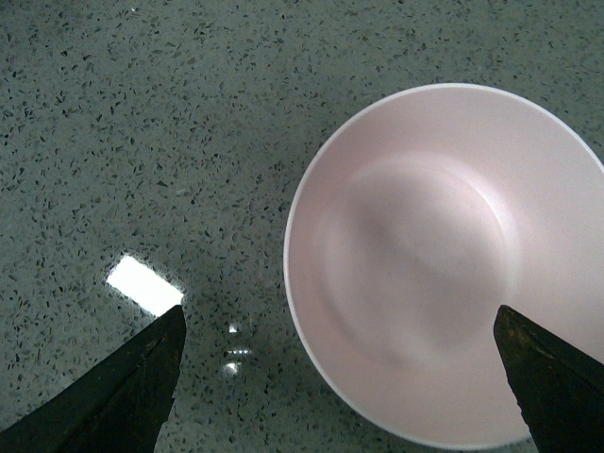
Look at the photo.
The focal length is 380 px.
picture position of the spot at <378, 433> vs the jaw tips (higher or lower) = Lower.
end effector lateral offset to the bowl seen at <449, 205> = Right by 5.7 cm.
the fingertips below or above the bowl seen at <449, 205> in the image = Below.
